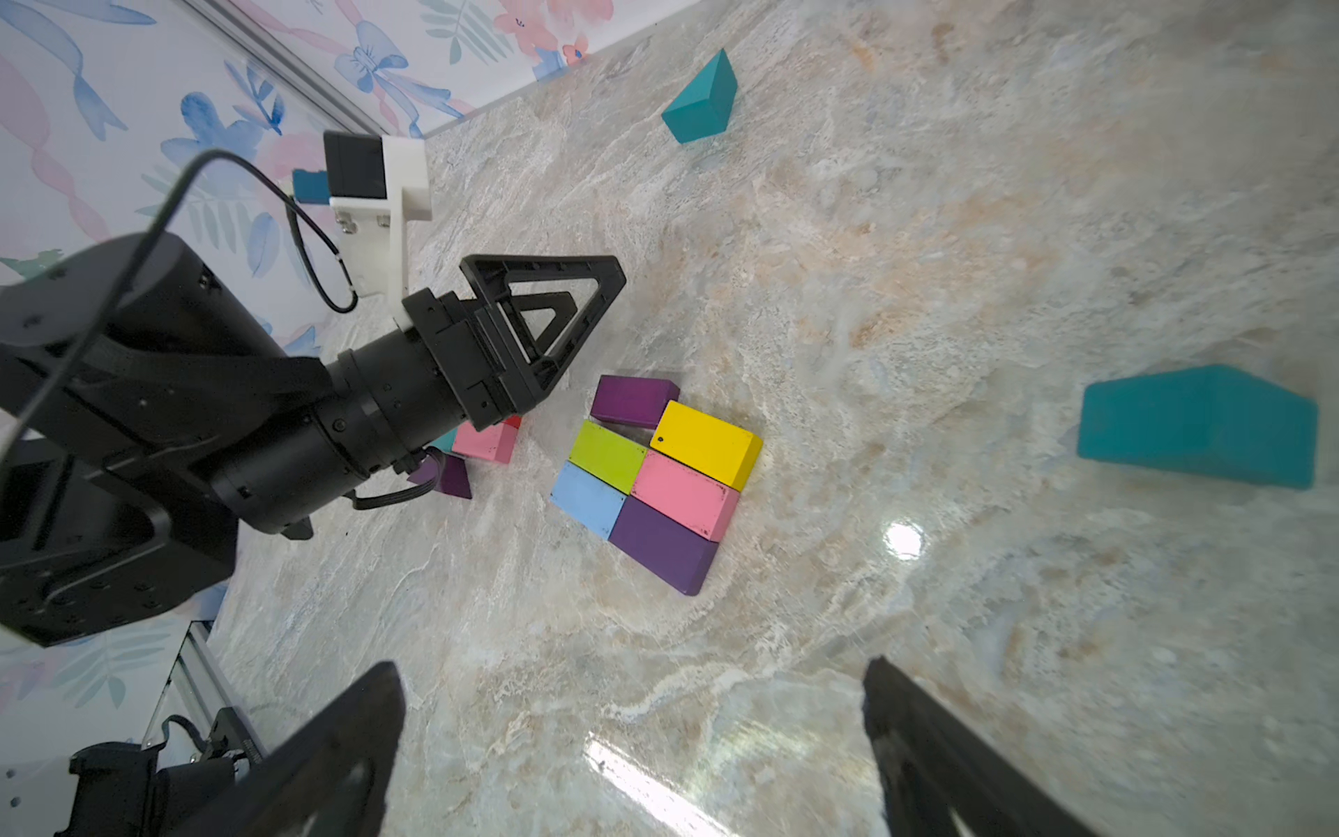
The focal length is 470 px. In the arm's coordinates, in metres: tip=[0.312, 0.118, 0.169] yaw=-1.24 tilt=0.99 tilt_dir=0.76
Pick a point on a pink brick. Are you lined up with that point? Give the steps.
Pink brick: at (681, 492)
Where the gripper would land if lowered vertically: (825, 656)
Gap right in the image ~ -0.066 m
Gap up in the image ~ 0.078 m
Image right, in the arm's axes = (cos(yaw), sin(yaw)) = (cos(-1.24), sin(-1.24)) = (0.325, -0.946)
Image up, in the arm's axes = (-sin(yaw), cos(yaw)) = (0.946, 0.325)
Move = gap right * image right + gap up * image up = -0.066 * (0.325, -0.946) + 0.078 * (0.946, 0.325) = (0.052, 0.088) m
New position = tip + move = (0.312, 0.118) + (0.052, 0.088) = (0.364, 0.206) m
Length of the move = sqrt(0.052**2 + 0.088**2) = 0.102 m
Lined up (within 0.02 m)? 0.102 >= 0.02, so no
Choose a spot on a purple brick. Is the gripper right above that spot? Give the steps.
Purple brick: at (667, 547)
Where the gripper would land if lowered vertically: (825, 656)
Gap right in the image ~ -0.076 m
Gap up in the image ~ 0.049 m
Image right, in the arm's axes = (cos(yaw), sin(yaw)) = (cos(-1.24), sin(-1.24)) = (0.325, -0.946)
Image up, in the arm's axes = (-sin(yaw), cos(yaw)) = (0.946, 0.325)
Move = gap right * image right + gap up * image up = -0.076 * (0.325, -0.946) + 0.049 * (0.946, 0.325) = (0.022, 0.088) m
New position = tip + move = (0.312, 0.118) + (0.022, 0.088) = (0.334, 0.206) m
Length of the move = sqrt(0.022**2 + 0.088**2) = 0.091 m
Lined up (within 0.02 m)? 0.091 >= 0.02, so no
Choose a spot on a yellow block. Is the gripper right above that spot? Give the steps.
Yellow block: at (718, 448)
Where the gripper would land if lowered vertically: (825, 656)
Gap right in the image ~ -0.041 m
Gap up in the image ~ 0.098 m
Image right, in the arm's axes = (cos(yaw), sin(yaw)) = (cos(-1.24), sin(-1.24)) = (0.325, -0.946)
Image up, in the arm's axes = (-sin(yaw), cos(yaw)) = (0.946, 0.325)
Move = gap right * image right + gap up * image up = -0.041 * (0.325, -0.946) + 0.098 * (0.946, 0.325) = (0.079, 0.071) m
New position = tip + move = (0.312, 0.118) + (0.079, 0.071) = (0.391, 0.189) m
Length of the move = sqrt(0.079**2 + 0.071**2) = 0.106 m
Lined up (within 0.02 m)? 0.106 >= 0.02, so no
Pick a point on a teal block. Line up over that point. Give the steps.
Teal block: at (694, 117)
Where the gripper would land if lowered vertically: (825, 656)
Gap right in the image ~ -0.041 m
Gap up in the image ~ 0.337 m
Image right, in the arm's axes = (cos(yaw), sin(yaw)) = (cos(-1.24), sin(-1.24)) = (0.325, -0.946)
Image up, in the arm's axes = (-sin(yaw), cos(yaw)) = (0.946, 0.325)
Move = gap right * image right + gap up * image up = -0.041 * (0.325, -0.946) + 0.337 * (0.946, 0.325) = (0.305, 0.148) m
New position = tip + move = (0.312, 0.118) + (0.305, 0.148) = (0.617, 0.266) m
Length of the move = sqrt(0.305**2 + 0.148**2) = 0.339 m
Lined up before moving (within 0.02 m)? 0.339 >= 0.02, so no
